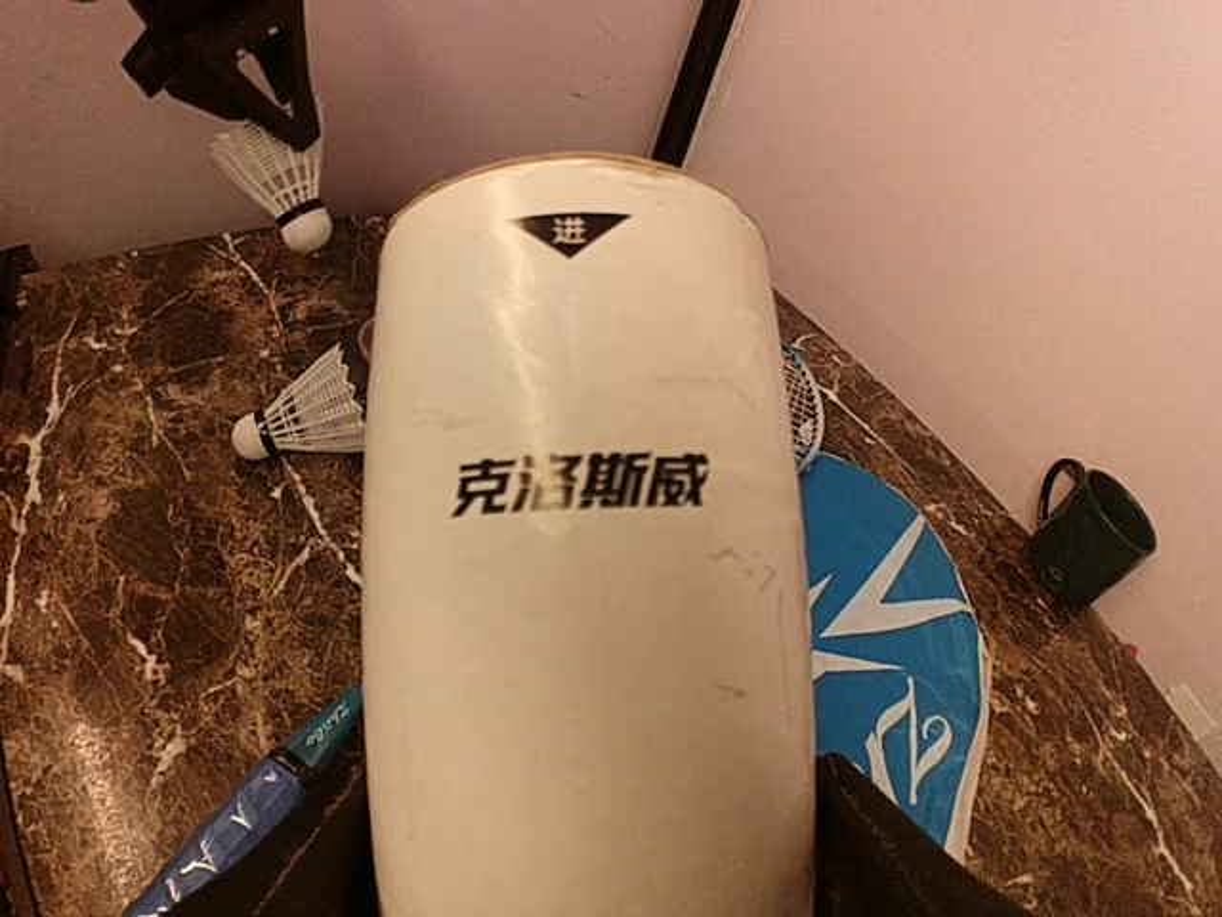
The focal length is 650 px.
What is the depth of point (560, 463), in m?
0.06
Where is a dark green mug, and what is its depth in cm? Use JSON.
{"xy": [1096, 535], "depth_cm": 39.5}
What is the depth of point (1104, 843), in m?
0.28
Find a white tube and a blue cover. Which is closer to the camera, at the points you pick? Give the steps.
White tube: at (592, 717), depth: about 5.8 cm
Blue cover: at (902, 705), depth: about 31.3 cm
Compare the depths: 5.8 < 31.3
Closer to the camera: white tube
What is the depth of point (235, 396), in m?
0.37
